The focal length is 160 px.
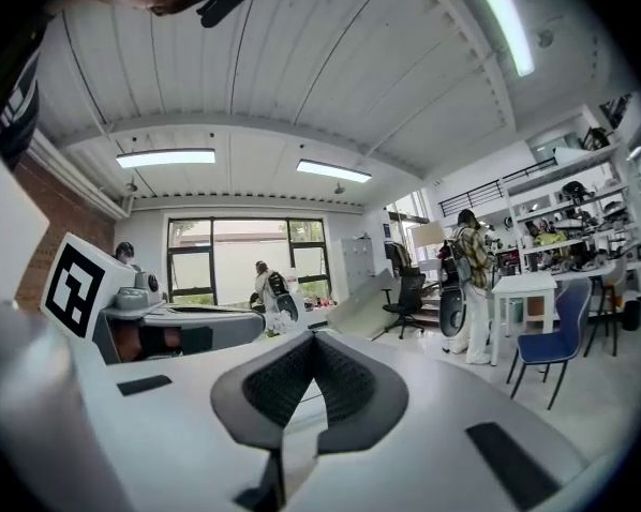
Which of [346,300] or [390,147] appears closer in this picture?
[390,147]

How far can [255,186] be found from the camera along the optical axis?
285.0cm

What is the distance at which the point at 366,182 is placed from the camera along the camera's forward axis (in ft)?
10.568

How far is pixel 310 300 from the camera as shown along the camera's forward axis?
3697 millimetres

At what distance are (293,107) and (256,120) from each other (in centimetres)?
42.0

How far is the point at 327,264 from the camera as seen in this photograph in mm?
4133

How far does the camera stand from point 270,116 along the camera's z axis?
1431mm

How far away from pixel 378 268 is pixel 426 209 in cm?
353.3

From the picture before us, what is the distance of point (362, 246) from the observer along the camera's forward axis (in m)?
3.797

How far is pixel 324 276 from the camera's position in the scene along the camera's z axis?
4.093 m

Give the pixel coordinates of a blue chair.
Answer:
(556, 346)

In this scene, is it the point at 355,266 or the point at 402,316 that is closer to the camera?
the point at 402,316

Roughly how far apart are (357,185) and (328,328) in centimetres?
314.7

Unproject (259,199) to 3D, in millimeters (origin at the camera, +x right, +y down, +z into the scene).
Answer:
(-1269, -1185, 3201)

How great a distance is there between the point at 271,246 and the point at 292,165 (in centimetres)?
184.4

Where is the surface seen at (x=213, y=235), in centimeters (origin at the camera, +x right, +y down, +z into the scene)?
(-223.6, -43.7, 304.0)

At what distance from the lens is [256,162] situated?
2.179 m

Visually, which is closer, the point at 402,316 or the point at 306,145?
the point at 306,145
